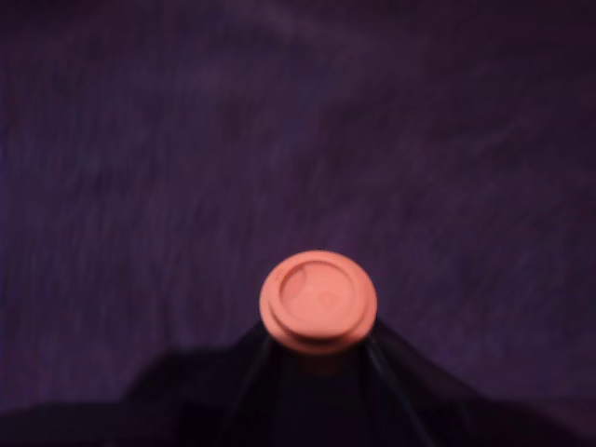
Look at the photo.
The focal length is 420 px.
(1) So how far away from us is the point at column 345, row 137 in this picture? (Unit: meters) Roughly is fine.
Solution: ~0.21 m
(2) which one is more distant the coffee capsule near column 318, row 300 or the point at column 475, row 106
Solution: the point at column 475, row 106
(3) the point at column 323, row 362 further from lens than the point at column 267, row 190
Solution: nope
